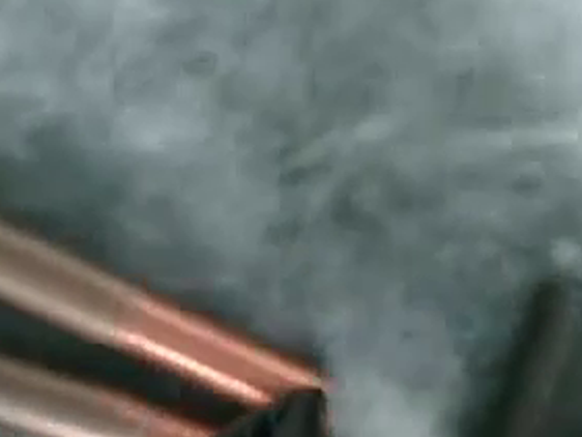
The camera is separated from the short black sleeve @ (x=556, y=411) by 4.1 in.
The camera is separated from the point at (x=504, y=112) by 4.5 in.
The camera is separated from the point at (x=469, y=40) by 4.5 in.
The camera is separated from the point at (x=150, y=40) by 4.6 in.
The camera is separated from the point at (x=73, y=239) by 4.7 in.
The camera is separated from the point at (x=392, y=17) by 4.5 in.
